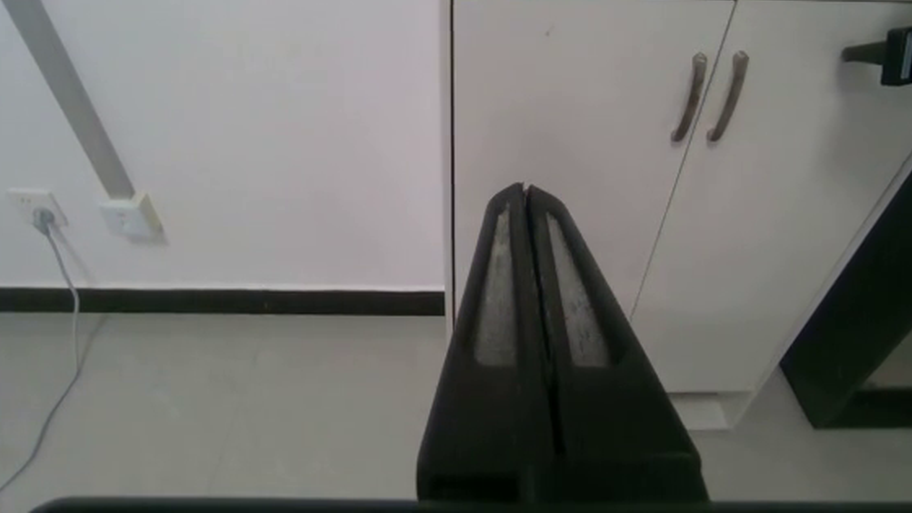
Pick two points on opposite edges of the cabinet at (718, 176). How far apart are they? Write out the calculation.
Actual size ≈ 49.8 cm
Edges: (450, 176), (903, 176)
Size in the image = 903 - 450 = 453 px
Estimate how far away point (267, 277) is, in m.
1.060
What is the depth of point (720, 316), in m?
0.741
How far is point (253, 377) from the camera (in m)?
1.017
